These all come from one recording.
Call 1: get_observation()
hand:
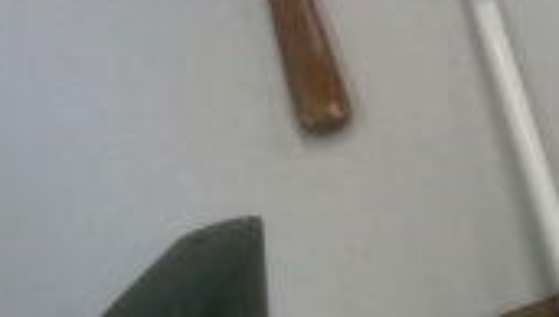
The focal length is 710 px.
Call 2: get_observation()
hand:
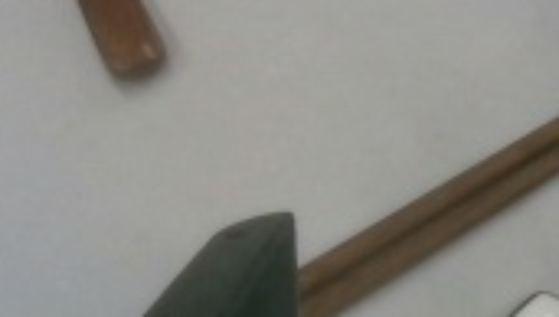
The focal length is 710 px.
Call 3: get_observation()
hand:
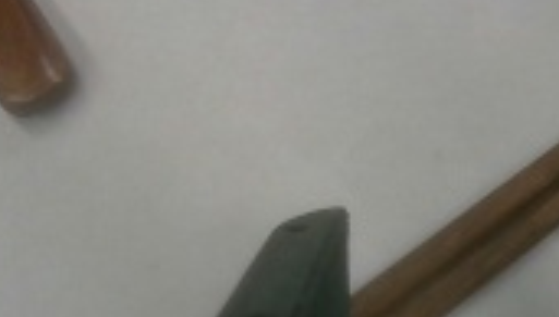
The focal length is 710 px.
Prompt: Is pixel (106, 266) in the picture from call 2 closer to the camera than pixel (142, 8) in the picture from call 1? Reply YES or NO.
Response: YES

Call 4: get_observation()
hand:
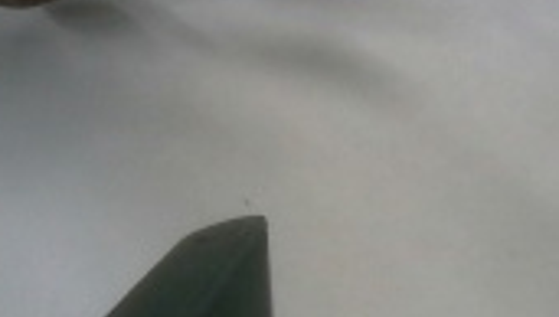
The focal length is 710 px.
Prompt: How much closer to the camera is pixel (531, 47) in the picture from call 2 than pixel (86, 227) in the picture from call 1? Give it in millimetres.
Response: 32 mm

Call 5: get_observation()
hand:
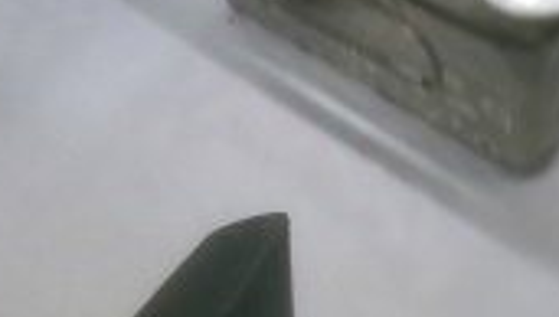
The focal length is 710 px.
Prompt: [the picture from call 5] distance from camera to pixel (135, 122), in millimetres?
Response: 295 mm

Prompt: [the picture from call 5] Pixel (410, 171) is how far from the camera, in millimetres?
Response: 248 mm

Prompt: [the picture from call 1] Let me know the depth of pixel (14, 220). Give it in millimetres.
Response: 221 mm

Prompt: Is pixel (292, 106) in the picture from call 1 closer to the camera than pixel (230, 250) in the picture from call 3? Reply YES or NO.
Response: NO

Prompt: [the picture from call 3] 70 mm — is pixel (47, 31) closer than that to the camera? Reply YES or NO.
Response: NO

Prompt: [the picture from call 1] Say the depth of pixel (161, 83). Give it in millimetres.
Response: 230 mm

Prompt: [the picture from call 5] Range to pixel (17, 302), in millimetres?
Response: 274 mm

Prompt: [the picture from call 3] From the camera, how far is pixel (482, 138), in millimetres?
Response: 136 mm

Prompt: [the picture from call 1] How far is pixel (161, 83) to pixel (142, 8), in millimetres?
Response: 30 mm

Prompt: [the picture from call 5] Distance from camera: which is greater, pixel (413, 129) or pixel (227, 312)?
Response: pixel (413, 129)

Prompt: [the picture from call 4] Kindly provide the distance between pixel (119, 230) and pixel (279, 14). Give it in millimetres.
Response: 103 mm

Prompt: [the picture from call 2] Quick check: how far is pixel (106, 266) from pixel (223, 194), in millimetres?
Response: 34 mm

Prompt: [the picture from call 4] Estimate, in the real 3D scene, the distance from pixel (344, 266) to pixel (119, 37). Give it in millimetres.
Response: 150 mm

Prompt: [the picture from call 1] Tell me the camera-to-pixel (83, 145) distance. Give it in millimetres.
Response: 227 mm

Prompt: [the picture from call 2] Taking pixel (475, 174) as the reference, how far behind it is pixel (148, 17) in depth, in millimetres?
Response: 31 mm

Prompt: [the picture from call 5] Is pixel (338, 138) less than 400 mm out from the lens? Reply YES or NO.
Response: YES

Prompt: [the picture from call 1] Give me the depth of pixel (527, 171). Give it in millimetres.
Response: 189 mm

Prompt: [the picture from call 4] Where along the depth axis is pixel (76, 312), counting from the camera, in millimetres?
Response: 253 mm

